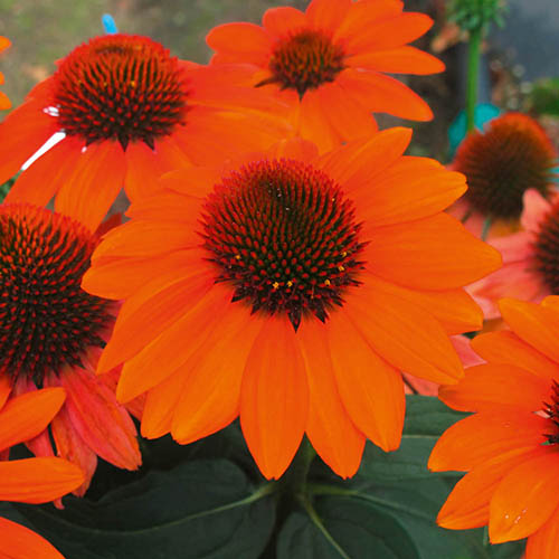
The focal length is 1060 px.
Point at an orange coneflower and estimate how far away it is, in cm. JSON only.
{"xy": [291, 296], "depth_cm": 21.3}
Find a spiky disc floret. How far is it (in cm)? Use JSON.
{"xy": [283, 237], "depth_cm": 21.3}
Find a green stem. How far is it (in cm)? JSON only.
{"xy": [472, 76], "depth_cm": 37.4}
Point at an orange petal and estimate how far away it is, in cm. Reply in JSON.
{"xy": [274, 398], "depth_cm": 19.9}
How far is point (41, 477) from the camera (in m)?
0.200
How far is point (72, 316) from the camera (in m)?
0.234
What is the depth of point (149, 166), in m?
0.249
